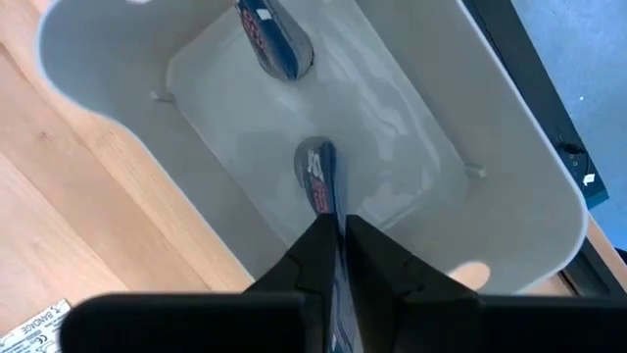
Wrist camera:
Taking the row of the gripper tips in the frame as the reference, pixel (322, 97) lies above it.
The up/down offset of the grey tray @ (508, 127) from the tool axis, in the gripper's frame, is 2.8 centimetres up.
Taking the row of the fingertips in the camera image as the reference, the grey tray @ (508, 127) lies above it.
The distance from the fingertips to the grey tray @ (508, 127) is 8.1 centimetres.
